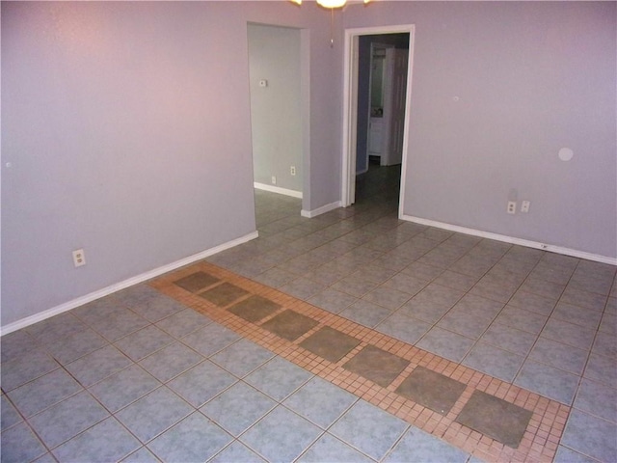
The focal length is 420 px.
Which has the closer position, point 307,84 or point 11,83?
point 11,83

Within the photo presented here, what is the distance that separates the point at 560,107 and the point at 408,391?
290 cm

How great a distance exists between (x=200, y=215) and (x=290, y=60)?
99.3 inches

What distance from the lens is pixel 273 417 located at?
204 cm

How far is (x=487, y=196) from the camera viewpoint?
13.9ft

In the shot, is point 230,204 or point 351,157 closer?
point 230,204

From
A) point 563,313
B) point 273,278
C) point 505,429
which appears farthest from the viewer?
point 273,278

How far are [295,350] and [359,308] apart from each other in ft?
2.19

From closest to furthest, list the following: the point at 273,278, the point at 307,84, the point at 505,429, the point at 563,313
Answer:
the point at 505,429
the point at 563,313
the point at 273,278
the point at 307,84

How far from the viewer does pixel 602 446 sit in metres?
1.88

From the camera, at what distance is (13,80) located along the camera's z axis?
2439mm

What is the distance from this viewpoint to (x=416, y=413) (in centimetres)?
206

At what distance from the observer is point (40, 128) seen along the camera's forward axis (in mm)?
2604

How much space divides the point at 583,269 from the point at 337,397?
270cm

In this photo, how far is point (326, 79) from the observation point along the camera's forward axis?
4.68 m

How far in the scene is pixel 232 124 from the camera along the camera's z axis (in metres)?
3.79

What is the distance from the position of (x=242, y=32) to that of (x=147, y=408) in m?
3.04

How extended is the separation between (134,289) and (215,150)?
135 cm

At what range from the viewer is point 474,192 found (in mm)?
4305

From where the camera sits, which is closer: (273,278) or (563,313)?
(563,313)

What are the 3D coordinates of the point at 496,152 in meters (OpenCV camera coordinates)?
(1.82, -0.76, 4.07)

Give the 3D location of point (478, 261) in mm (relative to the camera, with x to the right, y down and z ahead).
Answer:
(1530, 273, 3777)

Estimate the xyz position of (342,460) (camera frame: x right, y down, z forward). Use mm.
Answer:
(147, 984, 1806)
